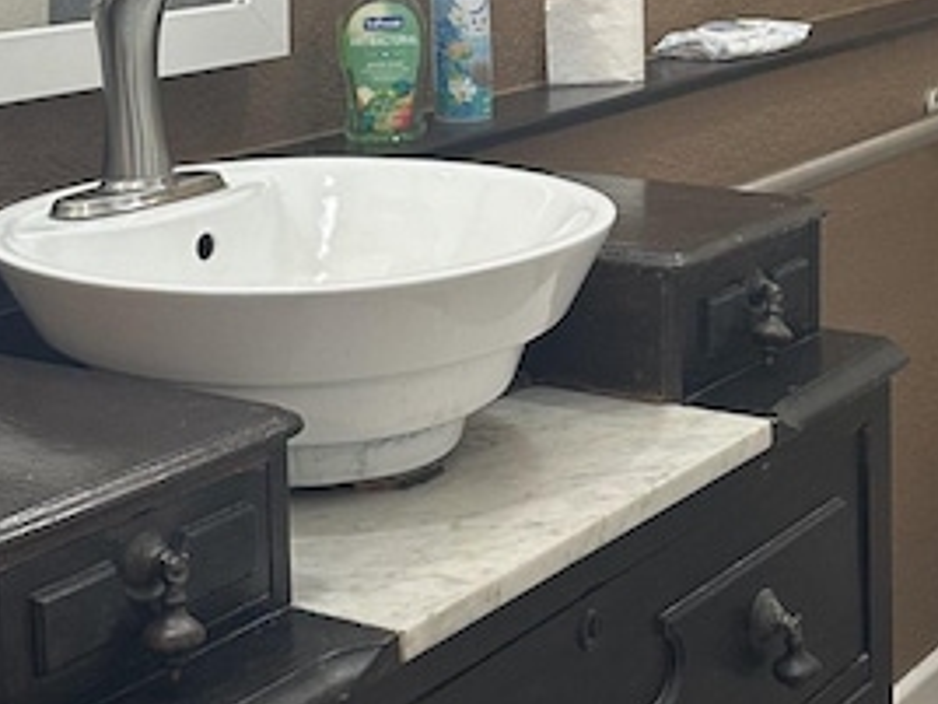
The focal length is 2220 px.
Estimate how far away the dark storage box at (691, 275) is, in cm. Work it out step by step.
Edges: (540, 337), (814, 337)
True size ≈ 20.5 cm
Size in the image = 814 - 540 = 274 px
Depth = focal length · true size / size in the image = 2220 · 20.5 / 274 = 166.1 cm
